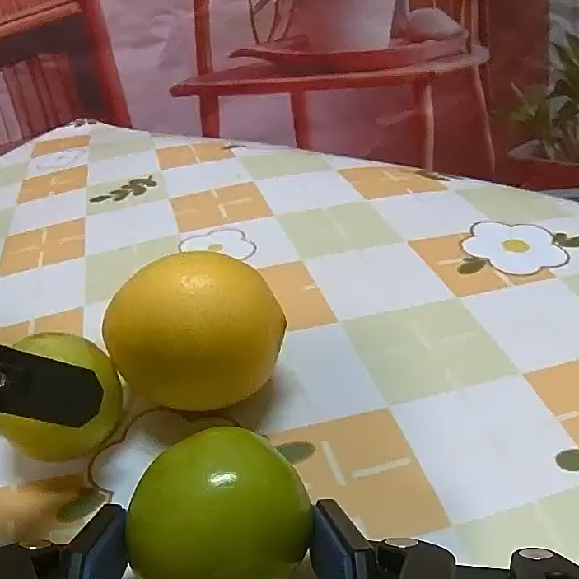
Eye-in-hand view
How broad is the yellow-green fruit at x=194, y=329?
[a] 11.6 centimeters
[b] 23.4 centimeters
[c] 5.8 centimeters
c
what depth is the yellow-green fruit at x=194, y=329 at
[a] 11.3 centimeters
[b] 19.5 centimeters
b
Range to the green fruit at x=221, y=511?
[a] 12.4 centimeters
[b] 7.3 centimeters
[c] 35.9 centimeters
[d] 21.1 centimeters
a
